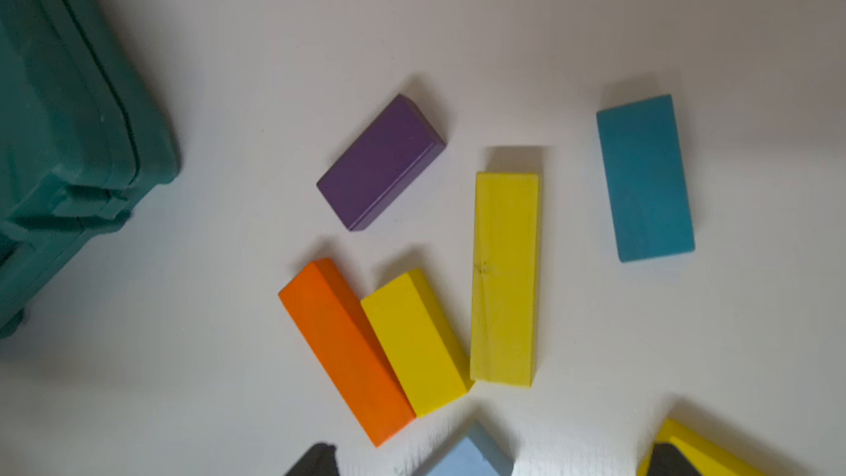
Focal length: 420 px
(1) What's the biggest dimension of the long yellow block located at (x=505, y=278)?
Solution: 3.6 in
(2) Is the width of the long yellow block located at (x=505, y=278) above 2 in?
Solution: No
(3) Any idea how wide the teal block located at (x=646, y=178) is?
Solution: 1.2 in
(4) I'm curious how wide the purple block located at (x=380, y=163) is.
Solution: 1.3 in
(5) I'm trying to tell which is farther from the camera, the orange block located at (x=346, y=350) or the teal block located at (x=646, y=178).
Solution: The orange block
